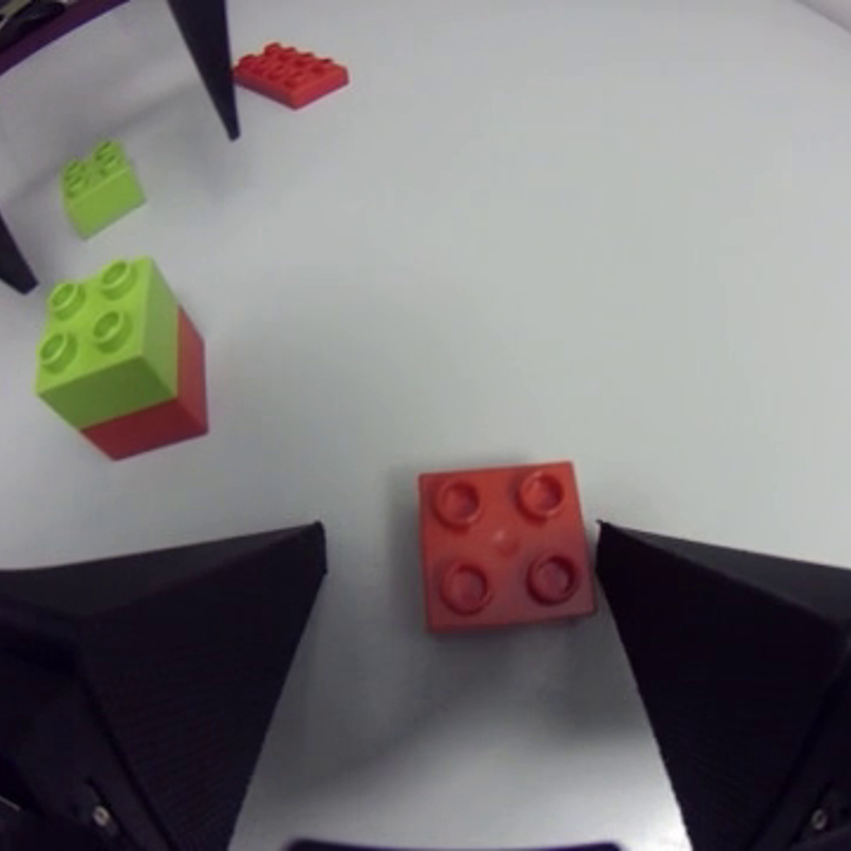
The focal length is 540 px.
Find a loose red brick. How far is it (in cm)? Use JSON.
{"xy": [507, 544], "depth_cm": 10.0}
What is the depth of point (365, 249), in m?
0.164
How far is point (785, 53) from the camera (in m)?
0.279
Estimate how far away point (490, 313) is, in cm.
15.1
